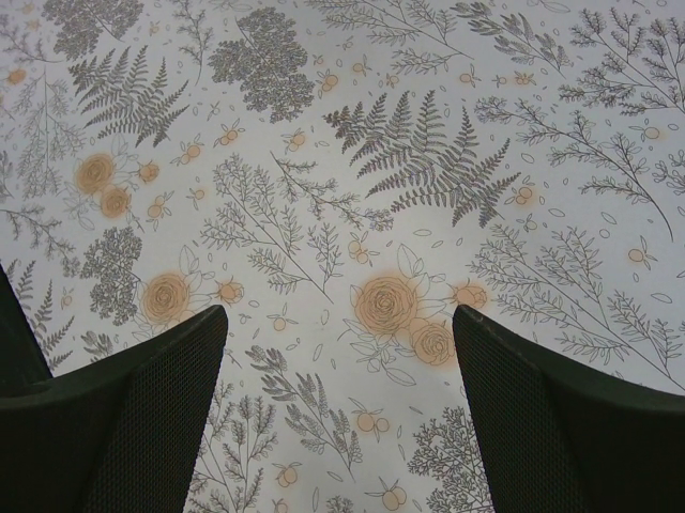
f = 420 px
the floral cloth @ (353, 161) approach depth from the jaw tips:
18.6 cm
